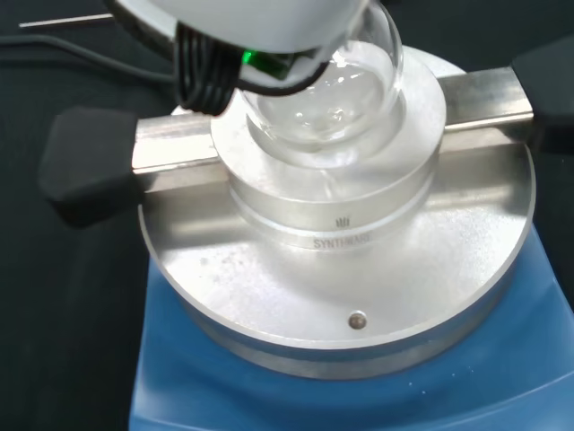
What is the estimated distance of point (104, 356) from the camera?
264 mm

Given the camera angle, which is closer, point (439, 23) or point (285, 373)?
point (285, 373)

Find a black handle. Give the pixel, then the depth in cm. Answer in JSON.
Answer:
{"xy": [85, 166], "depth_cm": 18.3}

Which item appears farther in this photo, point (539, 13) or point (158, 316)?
point (539, 13)

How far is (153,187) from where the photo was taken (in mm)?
189

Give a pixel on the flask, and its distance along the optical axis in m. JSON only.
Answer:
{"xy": [328, 95], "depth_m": 0.164}

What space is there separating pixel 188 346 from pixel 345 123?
10.2 centimetres

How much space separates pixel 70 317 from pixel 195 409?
0.380 feet

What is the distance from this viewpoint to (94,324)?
274 millimetres

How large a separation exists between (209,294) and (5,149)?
23.5 cm

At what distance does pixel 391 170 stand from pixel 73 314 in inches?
7.40

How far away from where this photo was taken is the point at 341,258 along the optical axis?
0.182m

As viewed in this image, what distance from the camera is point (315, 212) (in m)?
0.170

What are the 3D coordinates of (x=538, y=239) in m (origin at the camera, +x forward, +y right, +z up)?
(0.220, 0.099, -0.009)

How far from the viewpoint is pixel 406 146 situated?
0.174 m

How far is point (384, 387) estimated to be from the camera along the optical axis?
191 millimetres

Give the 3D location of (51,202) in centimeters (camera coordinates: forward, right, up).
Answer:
(17.6, -7.6, 0.4)

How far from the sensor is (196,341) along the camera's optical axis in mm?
205
